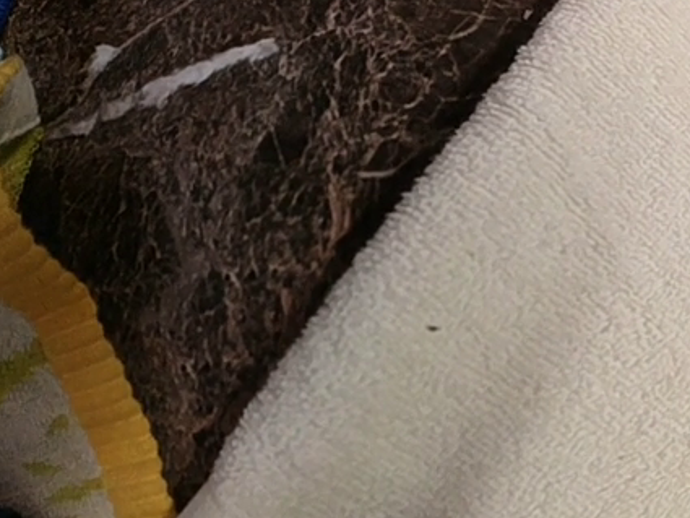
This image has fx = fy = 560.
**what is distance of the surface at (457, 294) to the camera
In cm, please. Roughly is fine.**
9

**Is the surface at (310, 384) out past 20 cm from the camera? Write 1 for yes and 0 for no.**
0

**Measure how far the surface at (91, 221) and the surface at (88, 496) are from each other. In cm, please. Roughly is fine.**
6

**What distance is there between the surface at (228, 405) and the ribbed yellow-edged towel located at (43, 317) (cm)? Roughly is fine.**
4

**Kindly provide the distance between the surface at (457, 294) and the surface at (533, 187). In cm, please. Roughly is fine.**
2

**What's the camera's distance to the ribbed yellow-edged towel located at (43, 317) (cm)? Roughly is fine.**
10

